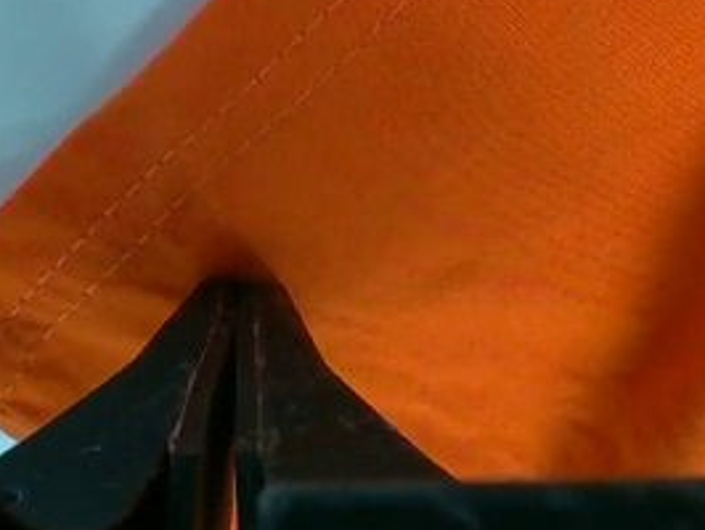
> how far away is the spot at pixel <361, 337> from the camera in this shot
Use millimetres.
150 mm
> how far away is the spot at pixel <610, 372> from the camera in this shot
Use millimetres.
154 mm
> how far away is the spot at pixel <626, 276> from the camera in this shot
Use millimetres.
144 mm
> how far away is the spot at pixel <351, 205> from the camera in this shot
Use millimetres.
137 mm
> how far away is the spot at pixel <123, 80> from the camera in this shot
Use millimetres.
129 mm
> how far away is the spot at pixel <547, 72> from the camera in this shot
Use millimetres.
126 mm
